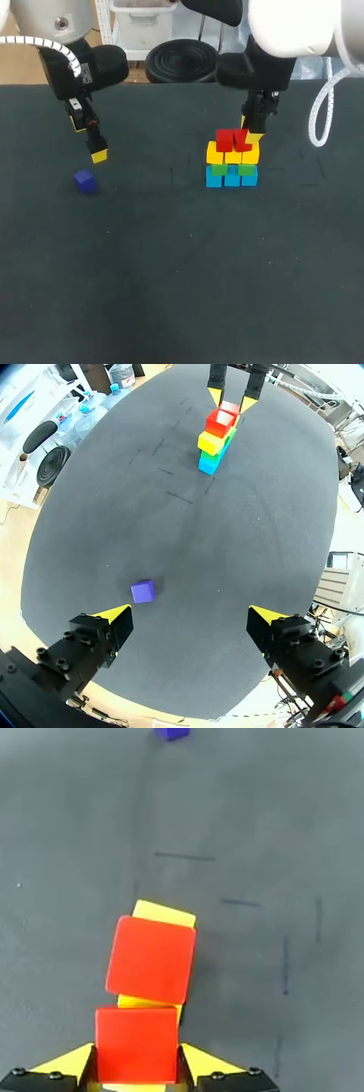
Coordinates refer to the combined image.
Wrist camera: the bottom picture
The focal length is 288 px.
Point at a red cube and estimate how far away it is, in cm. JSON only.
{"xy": [134, 1044], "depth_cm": 9.9}
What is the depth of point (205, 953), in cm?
22.2
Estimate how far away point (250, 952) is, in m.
0.219
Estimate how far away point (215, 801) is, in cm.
24.2
